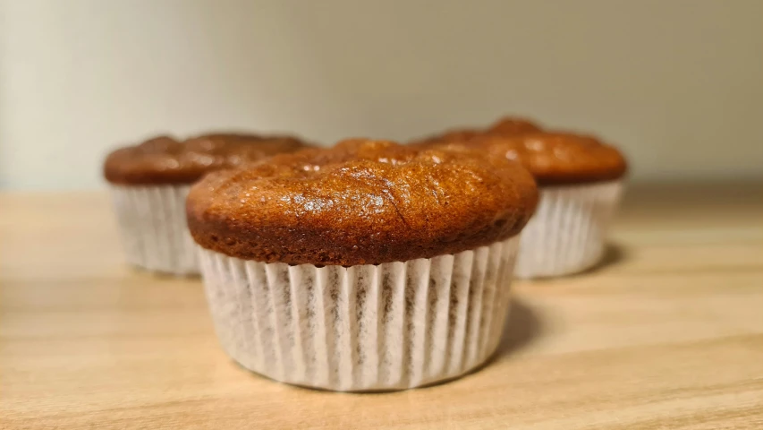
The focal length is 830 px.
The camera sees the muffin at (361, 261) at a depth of 0.170 metres.
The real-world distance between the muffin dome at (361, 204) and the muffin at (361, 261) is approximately 0.012 metres.
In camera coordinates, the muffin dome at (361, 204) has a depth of 0.170 metres.
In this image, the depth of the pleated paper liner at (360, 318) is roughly 0.177 metres.
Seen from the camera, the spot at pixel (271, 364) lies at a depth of 0.185 metres.
